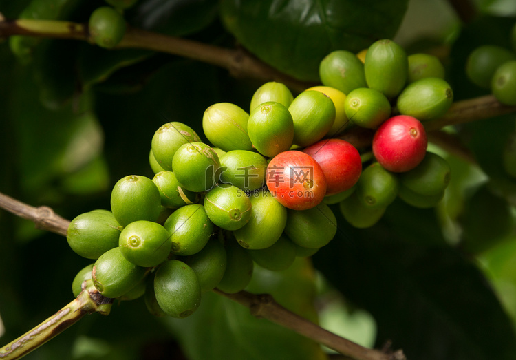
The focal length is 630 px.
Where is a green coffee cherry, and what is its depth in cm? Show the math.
Pixel: (386, 67)
Opposite edges: (382, 40), (390, 98)
Size in the image = √((390 - 382)² + (98 - 40)²) = 59 px
True size ≈ 1.5 cm
Depth = focal length · true size / size in the image = 630 · 1.5 / 59 = 16.0 cm
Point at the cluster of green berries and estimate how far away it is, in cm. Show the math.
Pixel: (262, 184)
Opposite edges: (72, 286), (449, 90)
Size in the image = √((449 - 72)² + (286 - 90)²) = 425 px
True size ≈ 9.9 cm
Depth = focal length · true size / size in the image = 630 · 9.9 / 425 = 14.7 cm
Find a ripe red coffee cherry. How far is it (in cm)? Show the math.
Pixel: (296, 180)
Opposite edges: (272, 158), (319, 202)
Size in the image = √((319 - 272)² + (202 - 158)²) = 64 px
True size ≈ 1.4 cm
Depth = focal length · true size / size in the image = 630 · 1.4 / 64 = 13.8 cm
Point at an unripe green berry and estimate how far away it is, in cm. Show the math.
Pixel: (262, 222)
Opposite edges: (250, 248), (273, 197)
Size in the image = √((273 - 250)² + (248 - 197)²) = 56 px
True size ≈ 1.3 cm
Depth = focal length · true size / size in the image = 630 · 1.3 / 56 = 14.6 cm
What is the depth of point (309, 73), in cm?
19.6
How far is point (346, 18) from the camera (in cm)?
18.9
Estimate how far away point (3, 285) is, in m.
0.214
